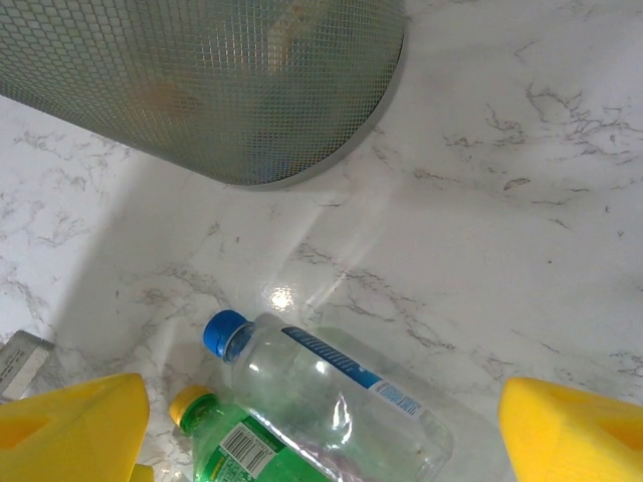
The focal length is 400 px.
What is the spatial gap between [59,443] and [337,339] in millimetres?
211

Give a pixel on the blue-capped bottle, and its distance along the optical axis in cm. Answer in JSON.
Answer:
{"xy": [332, 387], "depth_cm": 21.8}

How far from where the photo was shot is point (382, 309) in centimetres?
25.7

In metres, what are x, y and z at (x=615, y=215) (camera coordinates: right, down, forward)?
(0.161, -0.016, 0.214)

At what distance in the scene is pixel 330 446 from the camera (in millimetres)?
210

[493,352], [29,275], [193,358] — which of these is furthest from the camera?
[29,275]

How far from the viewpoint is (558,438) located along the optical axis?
7.2 cm

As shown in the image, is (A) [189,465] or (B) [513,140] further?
(A) [189,465]

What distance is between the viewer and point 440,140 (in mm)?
261

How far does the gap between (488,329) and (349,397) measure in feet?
0.297

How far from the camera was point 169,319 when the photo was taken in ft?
1.072

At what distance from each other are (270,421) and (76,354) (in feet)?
0.800

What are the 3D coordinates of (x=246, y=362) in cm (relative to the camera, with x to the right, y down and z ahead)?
(-4.7, 7.5, 25.0)

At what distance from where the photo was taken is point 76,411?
0.071 metres

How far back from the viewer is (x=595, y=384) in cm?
20.5

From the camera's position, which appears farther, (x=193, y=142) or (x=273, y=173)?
(x=273, y=173)

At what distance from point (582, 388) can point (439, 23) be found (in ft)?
0.812

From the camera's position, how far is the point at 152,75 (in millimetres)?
160
